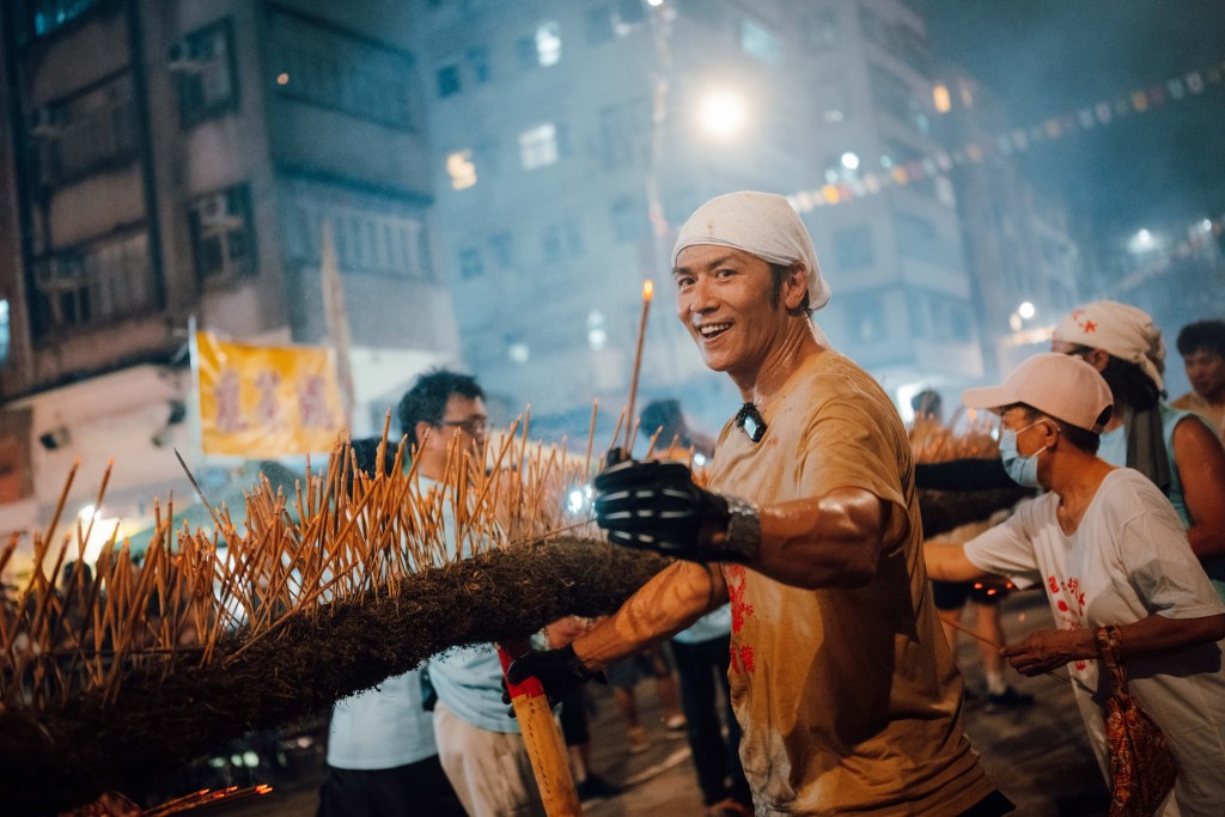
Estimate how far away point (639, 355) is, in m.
2.053
